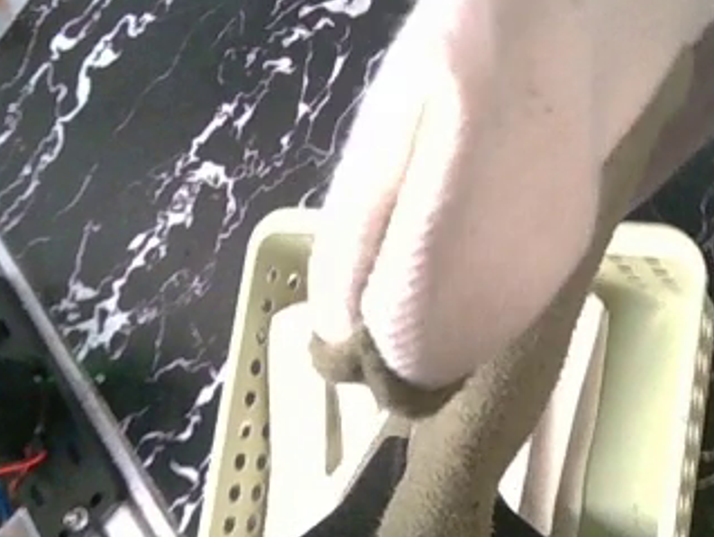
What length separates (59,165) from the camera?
629 millimetres

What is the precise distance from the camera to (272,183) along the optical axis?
20.79 inches

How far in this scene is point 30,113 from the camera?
2.154 feet

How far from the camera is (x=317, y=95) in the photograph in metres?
0.52

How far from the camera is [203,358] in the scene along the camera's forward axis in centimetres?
52.9

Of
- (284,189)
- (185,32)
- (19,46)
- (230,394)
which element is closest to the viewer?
(230,394)

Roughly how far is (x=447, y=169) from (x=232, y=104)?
1.650 ft

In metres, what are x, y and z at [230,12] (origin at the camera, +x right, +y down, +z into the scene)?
(-0.078, -0.159, 0.574)

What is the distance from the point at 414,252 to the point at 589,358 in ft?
1.02

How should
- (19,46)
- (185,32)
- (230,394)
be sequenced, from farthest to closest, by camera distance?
(19,46) → (185,32) → (230,394)

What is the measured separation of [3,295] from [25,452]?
0.12 meters

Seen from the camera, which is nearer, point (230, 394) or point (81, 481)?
point (230, 394)

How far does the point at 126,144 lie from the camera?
599 mm

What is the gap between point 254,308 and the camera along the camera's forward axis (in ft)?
1.36

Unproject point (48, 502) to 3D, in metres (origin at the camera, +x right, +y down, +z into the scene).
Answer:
(-0.192, 0.147, 0.559)

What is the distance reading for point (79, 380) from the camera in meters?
0.58

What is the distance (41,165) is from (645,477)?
0.46 m

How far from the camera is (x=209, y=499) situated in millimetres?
402

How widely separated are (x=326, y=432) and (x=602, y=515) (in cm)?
13.4

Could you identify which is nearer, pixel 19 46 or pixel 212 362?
pixel 212 362

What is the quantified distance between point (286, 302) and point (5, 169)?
326mm

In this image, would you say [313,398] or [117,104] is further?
[117,104]

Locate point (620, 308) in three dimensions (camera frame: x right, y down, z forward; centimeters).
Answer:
(11.8, 1.8, 38.4)
